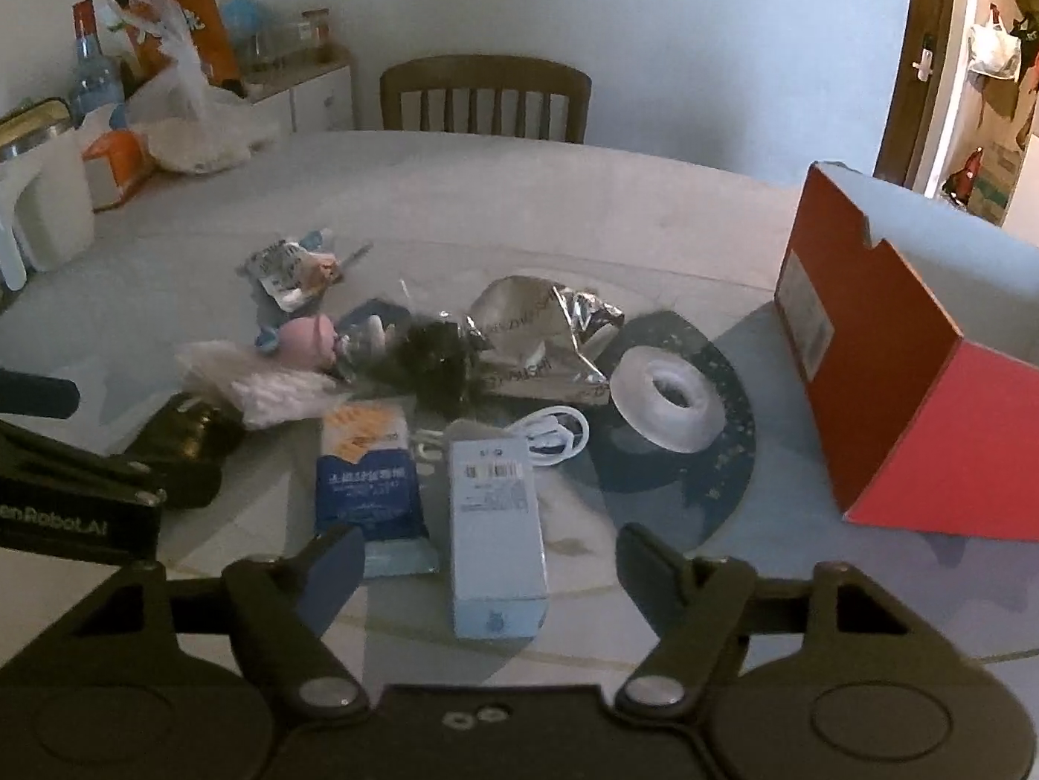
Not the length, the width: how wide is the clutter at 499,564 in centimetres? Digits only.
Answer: 3.0
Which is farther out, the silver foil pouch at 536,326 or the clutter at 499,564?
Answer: silver foil pouch
